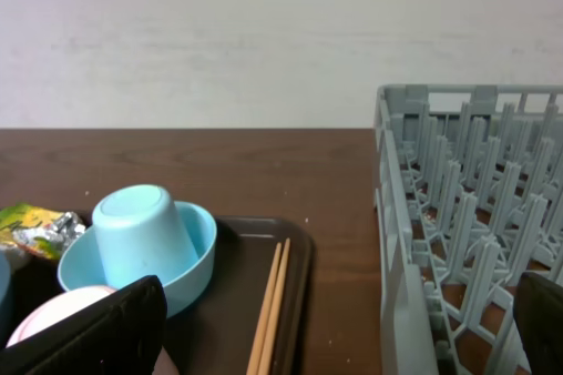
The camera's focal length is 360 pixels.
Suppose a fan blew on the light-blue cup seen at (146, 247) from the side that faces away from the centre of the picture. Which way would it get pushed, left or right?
Right.
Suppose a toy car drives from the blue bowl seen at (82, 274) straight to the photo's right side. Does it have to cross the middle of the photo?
Yes.
